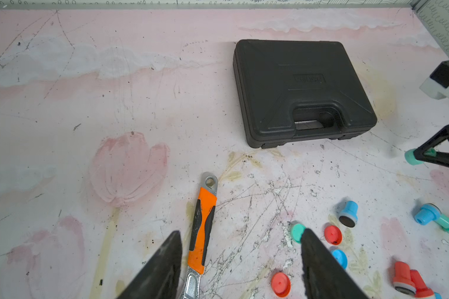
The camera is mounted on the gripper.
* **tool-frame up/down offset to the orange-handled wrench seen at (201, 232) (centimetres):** down 15.4
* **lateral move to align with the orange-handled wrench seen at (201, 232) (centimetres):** left 5.5
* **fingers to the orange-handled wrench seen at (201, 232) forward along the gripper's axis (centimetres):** 12.1
